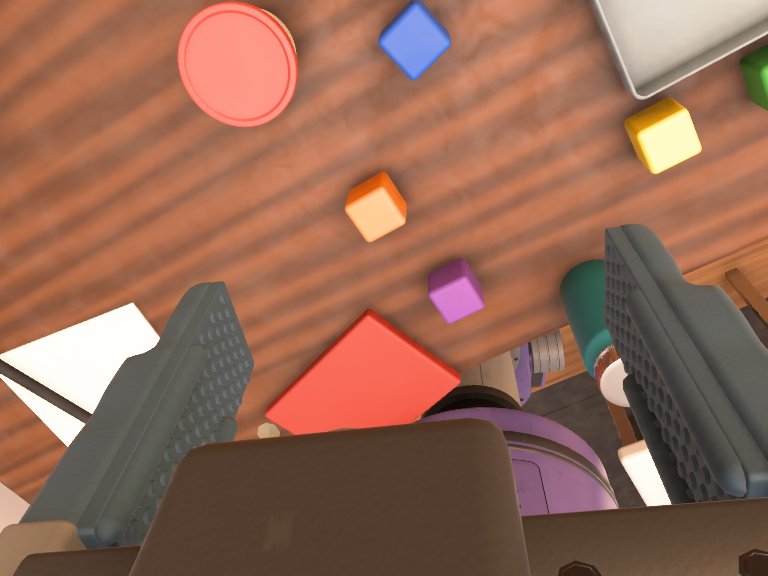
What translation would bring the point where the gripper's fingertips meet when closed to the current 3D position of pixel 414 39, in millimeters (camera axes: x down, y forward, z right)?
(-198, 321, 16)

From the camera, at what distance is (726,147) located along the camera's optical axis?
556 millimetres

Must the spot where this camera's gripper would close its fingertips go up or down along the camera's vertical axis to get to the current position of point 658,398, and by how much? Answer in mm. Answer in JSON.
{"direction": "down", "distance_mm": 18}

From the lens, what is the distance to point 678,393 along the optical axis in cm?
9.8

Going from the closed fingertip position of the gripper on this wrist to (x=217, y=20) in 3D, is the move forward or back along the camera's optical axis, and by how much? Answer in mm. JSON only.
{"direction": "forward", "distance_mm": 307}

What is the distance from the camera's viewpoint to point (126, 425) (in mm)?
113

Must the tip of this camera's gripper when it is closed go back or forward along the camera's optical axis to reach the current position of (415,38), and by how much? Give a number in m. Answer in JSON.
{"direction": "forward", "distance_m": 0.320}

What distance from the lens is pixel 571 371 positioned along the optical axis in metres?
1.625

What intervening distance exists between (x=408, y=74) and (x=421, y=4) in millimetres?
52

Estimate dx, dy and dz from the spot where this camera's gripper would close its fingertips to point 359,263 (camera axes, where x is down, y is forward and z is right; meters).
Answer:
(-0.029, 0.481, -0.034)

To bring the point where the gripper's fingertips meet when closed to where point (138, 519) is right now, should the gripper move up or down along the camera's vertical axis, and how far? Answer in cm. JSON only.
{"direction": "down", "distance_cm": 3.7}

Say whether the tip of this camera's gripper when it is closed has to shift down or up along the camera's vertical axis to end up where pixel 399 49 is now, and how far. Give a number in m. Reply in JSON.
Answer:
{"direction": "up", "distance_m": 0.192}

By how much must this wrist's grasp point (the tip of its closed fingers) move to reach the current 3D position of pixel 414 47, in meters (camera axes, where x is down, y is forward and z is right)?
(-0.193, 0.324, 0.016)

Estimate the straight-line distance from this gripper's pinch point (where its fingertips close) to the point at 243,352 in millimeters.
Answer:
48

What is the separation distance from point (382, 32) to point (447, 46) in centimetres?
5.5

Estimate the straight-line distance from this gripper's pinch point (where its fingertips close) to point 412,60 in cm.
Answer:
37.8

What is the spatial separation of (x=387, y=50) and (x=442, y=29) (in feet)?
0.151

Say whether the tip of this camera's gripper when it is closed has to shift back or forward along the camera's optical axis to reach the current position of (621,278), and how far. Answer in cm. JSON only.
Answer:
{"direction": "back", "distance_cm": 2.4}

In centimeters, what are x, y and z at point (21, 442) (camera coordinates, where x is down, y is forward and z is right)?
(20.4, 80.7, -47.9)

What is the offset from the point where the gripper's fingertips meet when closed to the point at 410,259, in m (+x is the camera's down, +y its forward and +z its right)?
(-0.033, 0.475, 0.020)
